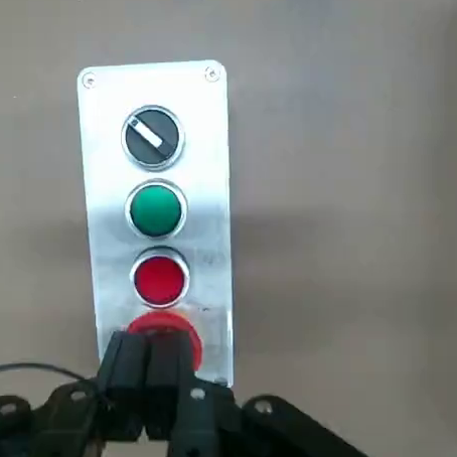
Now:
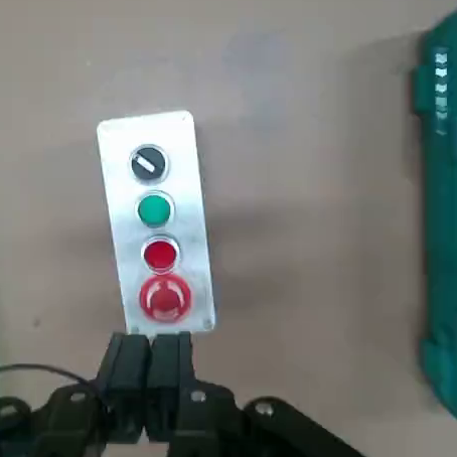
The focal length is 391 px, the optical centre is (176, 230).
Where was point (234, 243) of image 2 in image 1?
[261, 264]
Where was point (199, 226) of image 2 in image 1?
[221, 241]
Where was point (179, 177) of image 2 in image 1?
[197, 161]
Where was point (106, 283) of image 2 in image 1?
[81, 305]
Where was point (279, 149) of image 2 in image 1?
[336, 138]
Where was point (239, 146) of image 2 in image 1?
[280, 130]
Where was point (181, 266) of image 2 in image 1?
[189, 298]
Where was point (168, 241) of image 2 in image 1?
[173, 258]
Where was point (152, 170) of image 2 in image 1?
[157, 145]
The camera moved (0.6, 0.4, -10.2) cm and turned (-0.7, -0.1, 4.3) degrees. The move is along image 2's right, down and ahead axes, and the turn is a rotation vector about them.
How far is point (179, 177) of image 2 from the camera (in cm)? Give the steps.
In image 1: (197, 161)
Lens distortion: small
With the camera's turn undone = (197, 161) rotated by (0.7, 0.1, -4.3) degrees = (192, 155)
Parallax in y = 155 − 177 = -22 px
Pixels from centre = 155 − 230 = -75 px
Depth = (focal length × move down − pixels from centre × move ahead) ÷ parallax = (391 × 0.4 − (-75) × (-10.2)) ÷ (-22) = (156.4 − 765) ÷ (-22) = -608.6 ÷ (-22) = 27.7 cm
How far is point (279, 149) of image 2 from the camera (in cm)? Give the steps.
In image 1: (336, 138)
Lens distortion: small
With the camera's turn undone = (336, 138) rotated by (0.7, 0.1, -4.3) degrees = (330, 121)
Parallax in x = 330 − 279 = 51 px
Pixels from centre = 330 − 176 = 154 px
Depth = (focal length × move right − pixels from centre × move ahead) ÷ parallax = (391 × 0.6 − 154 × (-10.2)) ÷ 51 = (234.6 − (-1570.8)) ÷ 51 = 1805.4 ÷ 51 = 35.4 cm
